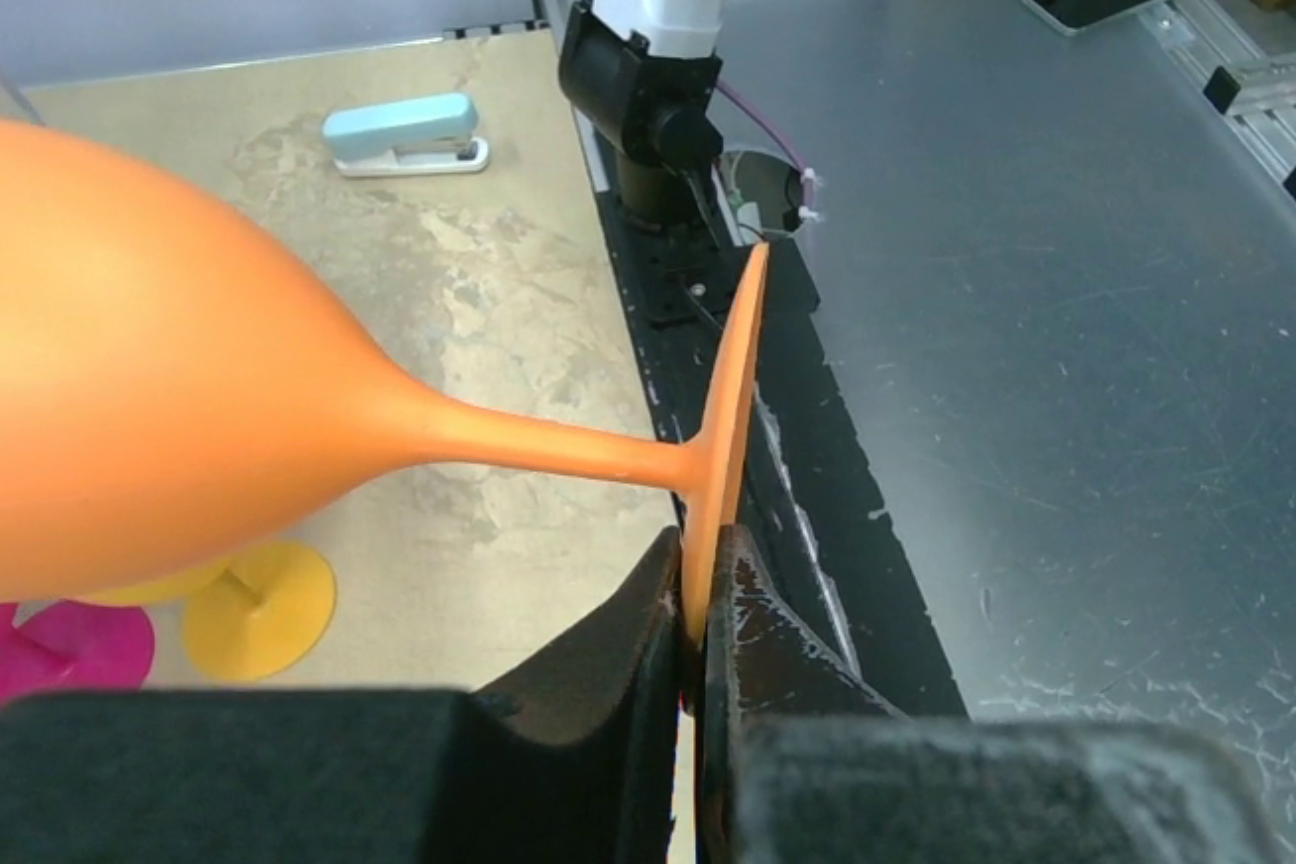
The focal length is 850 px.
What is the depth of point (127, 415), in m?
0.115
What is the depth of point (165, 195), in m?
0.127
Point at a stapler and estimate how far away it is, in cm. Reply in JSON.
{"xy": [407, 137], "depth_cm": 58.6}
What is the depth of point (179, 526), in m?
0.126
